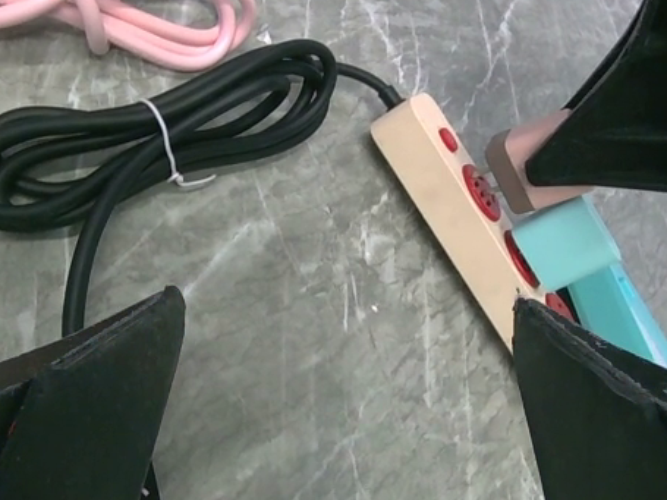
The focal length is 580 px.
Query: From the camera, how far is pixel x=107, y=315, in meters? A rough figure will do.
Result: 0.23 m
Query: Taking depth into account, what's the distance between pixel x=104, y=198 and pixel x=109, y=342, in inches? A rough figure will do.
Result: 5 in
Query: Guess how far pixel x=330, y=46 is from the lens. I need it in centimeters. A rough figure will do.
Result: 34 cm
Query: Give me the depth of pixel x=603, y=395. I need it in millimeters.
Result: 89 mm
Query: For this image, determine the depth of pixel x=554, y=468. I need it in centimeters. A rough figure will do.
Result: 11 cm
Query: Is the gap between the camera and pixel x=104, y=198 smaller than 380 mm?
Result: yes
